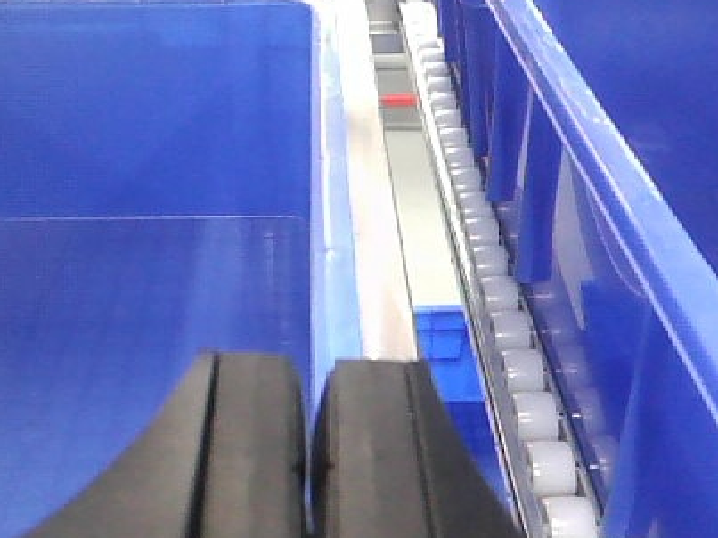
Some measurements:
The spot at pixel (68, 323) and the roller track located at (519, 385) sit about 10.7 in from each other.
Relative to the camera, the spot at pixel (387, 4) is deeper than the spot at pixel (398, 257) by 22.5 in.
Looking through the camera, the roller track located at (519, 385) is about 20.8 in away.
The distance from the camera to the blue bin located at (40, 335) comes out to 20.3 in.
In this image, the depth of the spot at pixel (68, 323) is roughly 20.7 in.
From the lens, the spot at pixel (476, 289) is about 24.1 in away.
